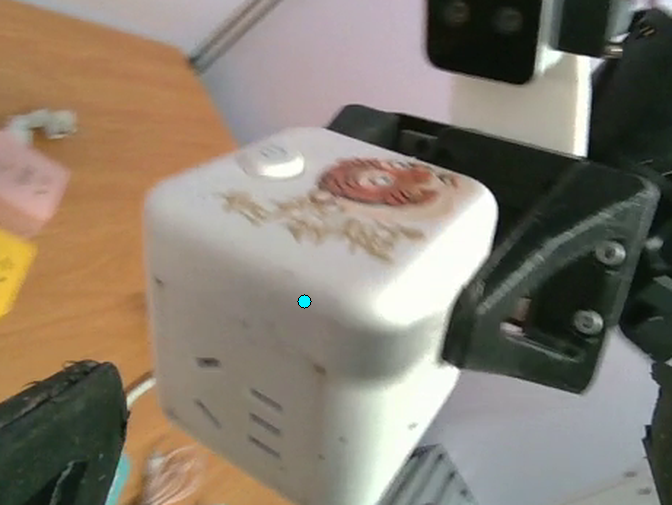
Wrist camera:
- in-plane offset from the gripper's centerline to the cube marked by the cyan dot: 13mm left, 17mm up
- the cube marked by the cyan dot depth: 91mm
